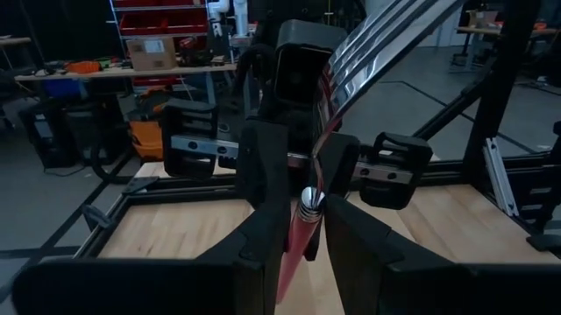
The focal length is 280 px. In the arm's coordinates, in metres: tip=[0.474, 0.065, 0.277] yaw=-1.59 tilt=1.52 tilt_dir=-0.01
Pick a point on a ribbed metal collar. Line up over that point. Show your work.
Ribbed metal collar: at (311, 203)
Spot straight below the gripper: (308, 211)
Error right in the picture ≈ 0.002 m
Error up in the picture ≈ 0.003 m
Picture right, in the arm's axes = (cos(yaw), sin(yaw)) = (cos(-1.59), sin(-1.59)) = (-0.019, -1.000)
Picture up, in the arm's axes = (-sin(yaw), cos(yaw)) = (1.000, -0.019)
Move = error right * picture right + error up * picture up = 0.002 * (-0.019, -1.000) + 0.003 * (1.000, -0.019) = (0.003, -0.002) m
Goal = tip + move = (0.474, 0.065) + (0.003, -0.002) = (0.477, 0.063) m
Distance to move = sqrt(0.003^2 + (-0.002)^2) = 0.004 m
Lined up before moving (within 0.02 m)? 0.004 < 0.02, so yes
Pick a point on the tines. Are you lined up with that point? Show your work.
Tines: at (386, 36)
Spot straight below the gripper: (308, 211)
Error right in the picture ≈ 0.022 m
Error up in the picture ≈ -0.007 m, ignoring height (the point only appears above the landing spot because of the viewpoint)
Picture right, in the arm's axes = (cos(yaw), sin(yaw)) = (cos(-1.59), sin(-1.59)) = (-0.019, -1.000)
Picture up, in the arm's axes = (-sin(yaw), cos(yaw)) = (1.000, -0.019)
Move = error right * picture right + error up * picture up = 0.022 * (-0.019, -1.000) + (-0.007) * (1.000, -0.019) = (-0.007, -0.022) m
Goal = tip + move = (0.474, 0.065) + (-0.007, -0.022) = (0.467, 0.043) m
Distance to move = sqrt((-0.007)^2 + (-0.022)^2) = 0.023 m
Lined up (within 0.02 m)? 0.023 >= 0.02, so no
